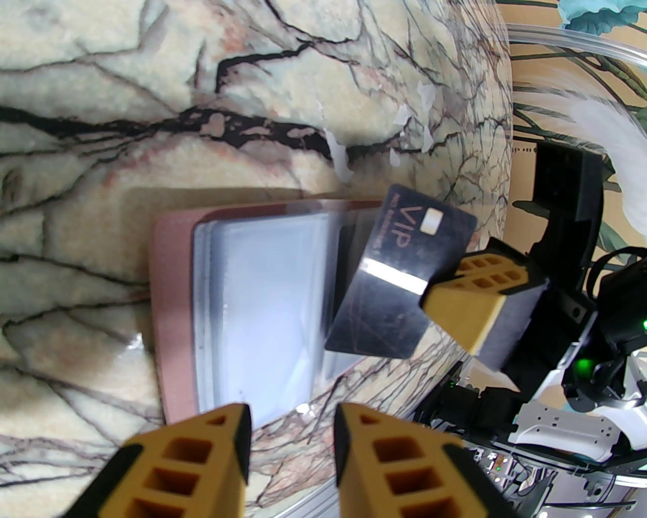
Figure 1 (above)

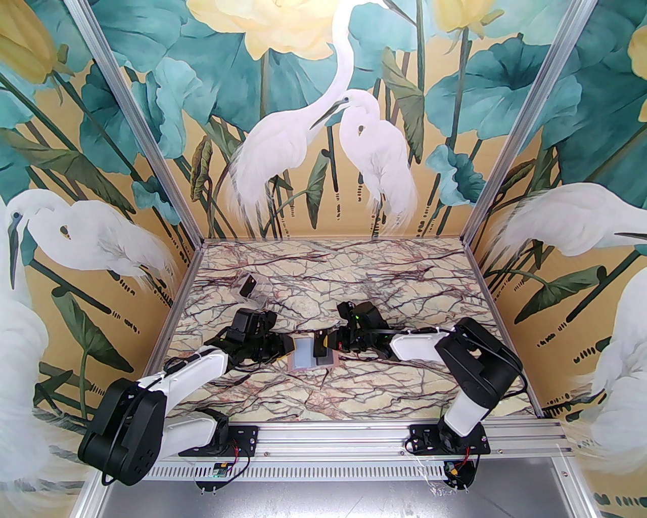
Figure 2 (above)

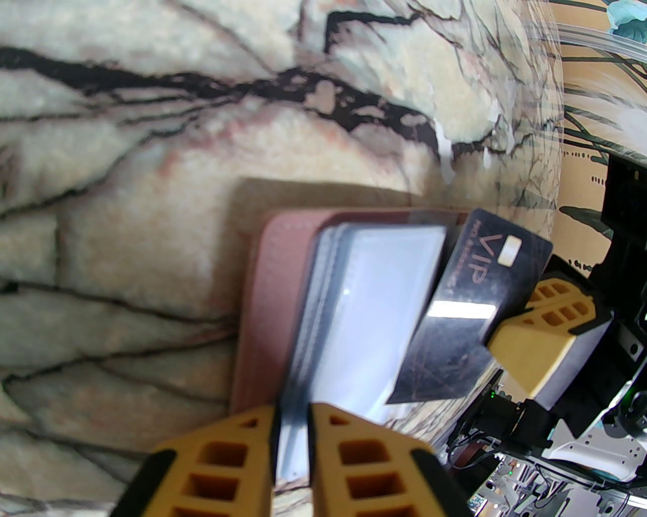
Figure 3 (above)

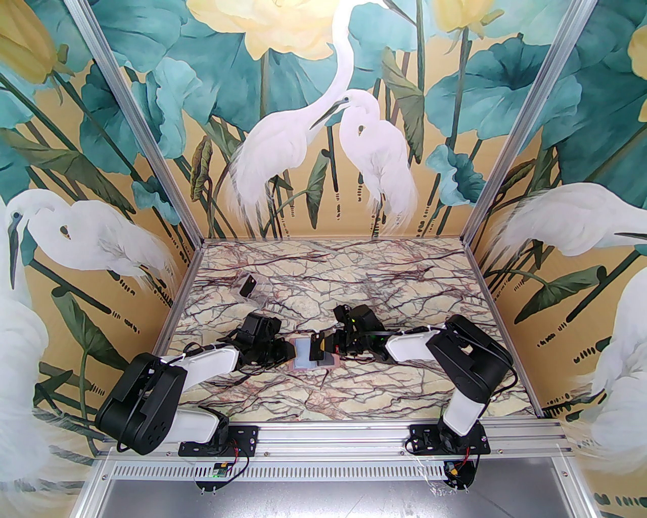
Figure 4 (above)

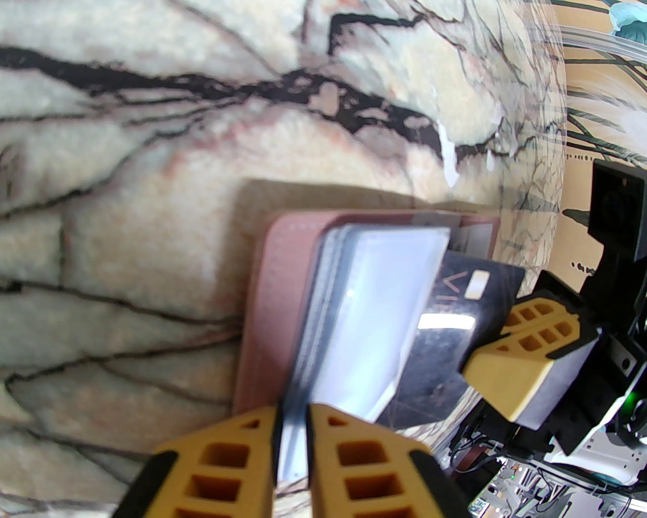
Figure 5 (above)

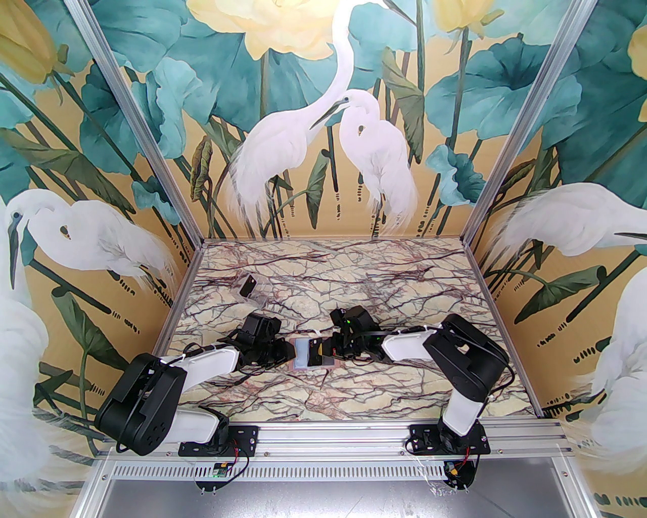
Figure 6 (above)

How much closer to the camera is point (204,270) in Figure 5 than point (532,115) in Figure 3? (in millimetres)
163 millimeters
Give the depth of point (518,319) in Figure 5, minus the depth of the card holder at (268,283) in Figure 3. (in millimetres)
59 millimeters
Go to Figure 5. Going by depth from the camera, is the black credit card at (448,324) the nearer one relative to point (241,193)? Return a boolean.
False
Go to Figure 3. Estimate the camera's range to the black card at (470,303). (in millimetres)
112 millimeters
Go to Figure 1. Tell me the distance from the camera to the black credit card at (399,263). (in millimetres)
145 millimeters
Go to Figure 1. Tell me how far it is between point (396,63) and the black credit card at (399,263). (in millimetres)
131 millimeters
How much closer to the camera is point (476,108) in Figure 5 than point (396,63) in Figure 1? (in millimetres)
50 millimeters
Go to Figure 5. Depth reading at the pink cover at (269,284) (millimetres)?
71 millimeters
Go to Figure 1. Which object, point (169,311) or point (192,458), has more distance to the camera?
Point (169,311)
